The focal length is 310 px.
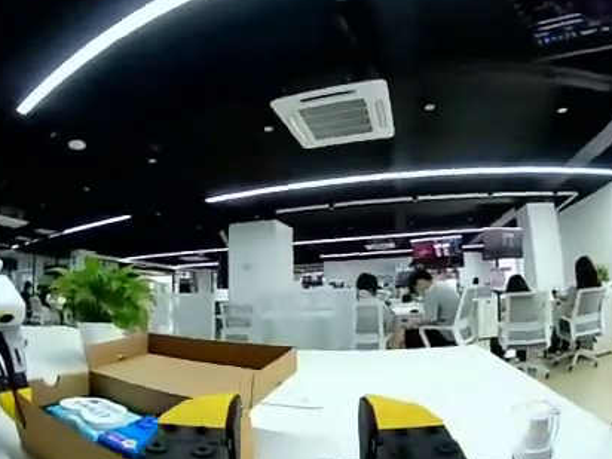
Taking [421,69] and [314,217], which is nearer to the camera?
[421,69]

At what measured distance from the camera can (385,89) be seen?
7.377 ft

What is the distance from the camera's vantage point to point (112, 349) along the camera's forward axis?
0.42 metres

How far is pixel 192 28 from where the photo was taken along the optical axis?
1758 millimetres

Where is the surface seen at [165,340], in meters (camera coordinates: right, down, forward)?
(-0.253, 0.198, 0.498)

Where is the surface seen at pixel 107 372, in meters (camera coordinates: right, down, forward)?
(-0.294, 0.206, 0.360)

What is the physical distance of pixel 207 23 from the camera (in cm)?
173.0

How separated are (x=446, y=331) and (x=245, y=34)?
2.71m

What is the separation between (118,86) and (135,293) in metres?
2.24

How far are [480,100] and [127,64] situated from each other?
3.06 m

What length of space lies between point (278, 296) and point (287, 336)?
18.2 centimetres

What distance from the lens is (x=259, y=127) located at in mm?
2965

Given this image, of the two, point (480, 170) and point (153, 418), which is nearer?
point (153, 418)

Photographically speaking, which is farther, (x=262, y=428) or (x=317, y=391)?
(x=317, y=391)

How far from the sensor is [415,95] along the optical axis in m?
2.50

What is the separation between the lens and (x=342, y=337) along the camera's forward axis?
1.17 m

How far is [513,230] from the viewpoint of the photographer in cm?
308.3
